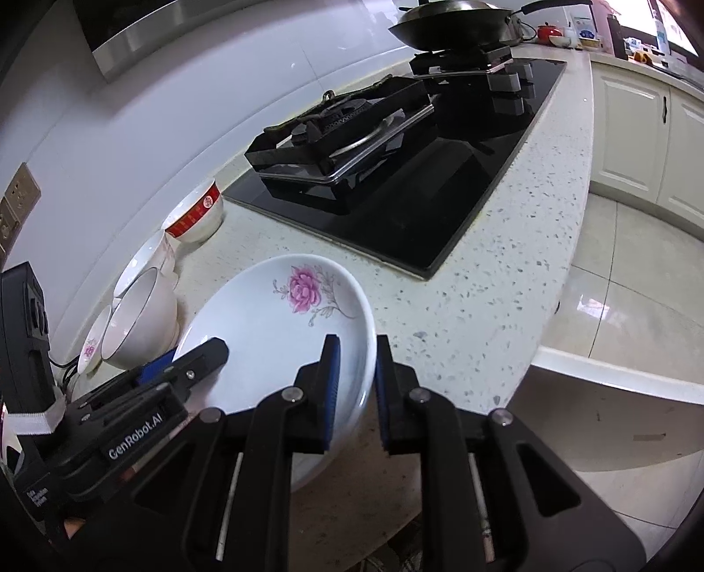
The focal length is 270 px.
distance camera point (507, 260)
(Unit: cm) Roughly 13.0cm.
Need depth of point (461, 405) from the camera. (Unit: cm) I'd say 9.6cm.
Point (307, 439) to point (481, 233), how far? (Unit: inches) 5.6in
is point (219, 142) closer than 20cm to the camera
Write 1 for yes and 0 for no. 0
